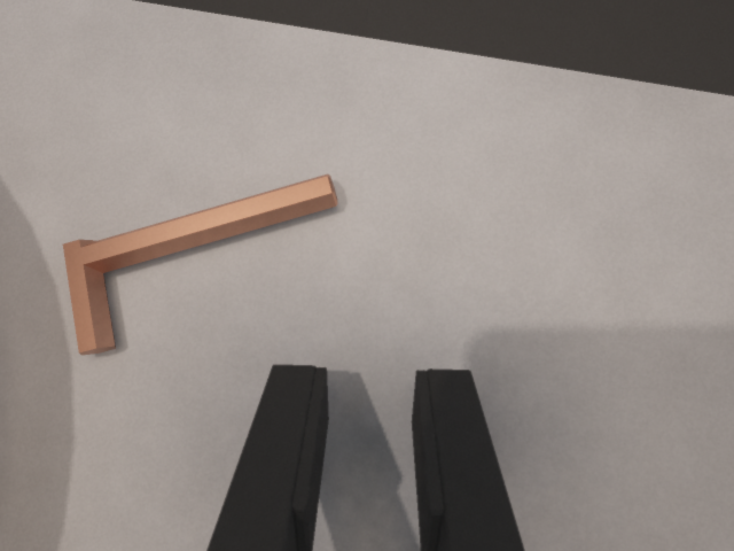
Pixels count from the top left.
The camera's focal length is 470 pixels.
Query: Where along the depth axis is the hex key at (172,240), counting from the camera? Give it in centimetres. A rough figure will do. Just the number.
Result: 10
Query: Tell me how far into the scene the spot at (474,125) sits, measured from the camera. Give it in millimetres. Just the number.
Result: 107
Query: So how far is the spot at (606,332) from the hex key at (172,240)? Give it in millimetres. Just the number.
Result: 94
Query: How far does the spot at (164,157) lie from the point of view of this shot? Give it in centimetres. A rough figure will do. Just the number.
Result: 11
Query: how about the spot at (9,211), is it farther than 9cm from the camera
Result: Yes
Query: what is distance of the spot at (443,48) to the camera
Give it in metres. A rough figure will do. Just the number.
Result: 0.11
